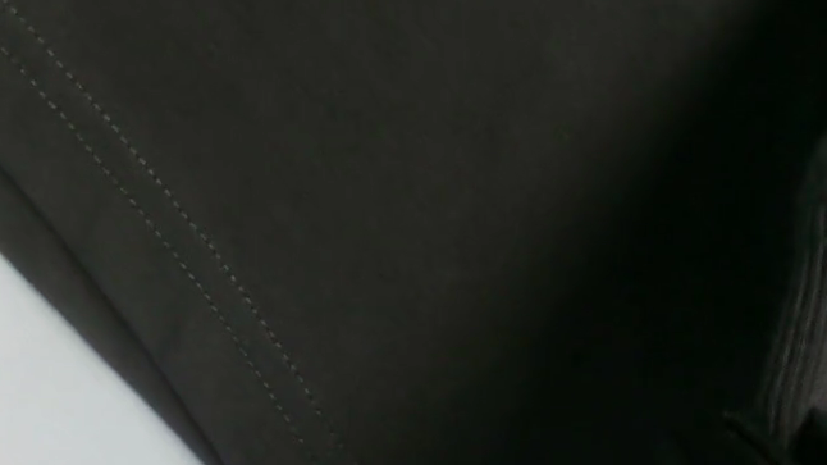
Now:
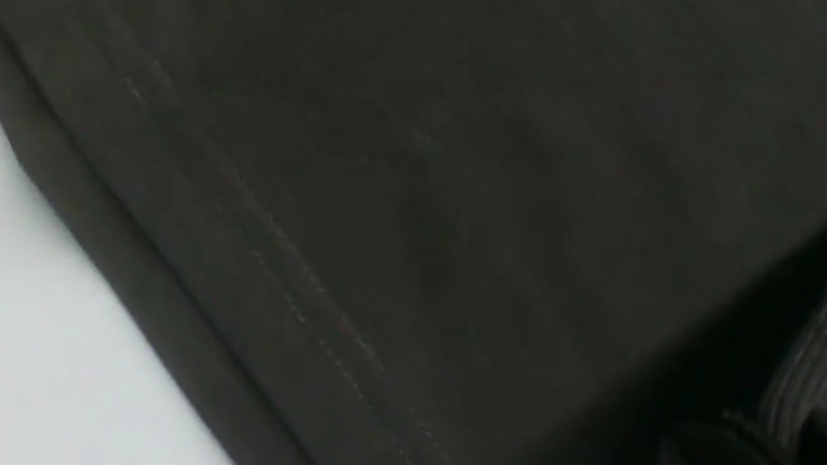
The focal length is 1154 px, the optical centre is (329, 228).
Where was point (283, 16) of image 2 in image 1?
out of view
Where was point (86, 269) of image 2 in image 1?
out of view
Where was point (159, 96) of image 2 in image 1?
out of view
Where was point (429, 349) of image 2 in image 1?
out of view
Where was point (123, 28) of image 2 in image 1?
out of view
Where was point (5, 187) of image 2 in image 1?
out of view
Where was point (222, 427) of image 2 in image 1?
out of view
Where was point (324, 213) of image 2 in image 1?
out of view
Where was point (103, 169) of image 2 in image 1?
out of view
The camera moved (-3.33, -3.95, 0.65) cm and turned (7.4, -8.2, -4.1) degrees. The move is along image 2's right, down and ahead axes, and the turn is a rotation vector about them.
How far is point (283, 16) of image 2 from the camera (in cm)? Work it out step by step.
In image 1: out of view, so can't triangulate
Depth by eye ≈ 22.4 cm
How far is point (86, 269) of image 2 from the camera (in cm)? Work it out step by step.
In image 1: out of view, so can't triangulate
Depth by eye ≈ 22.6 cm
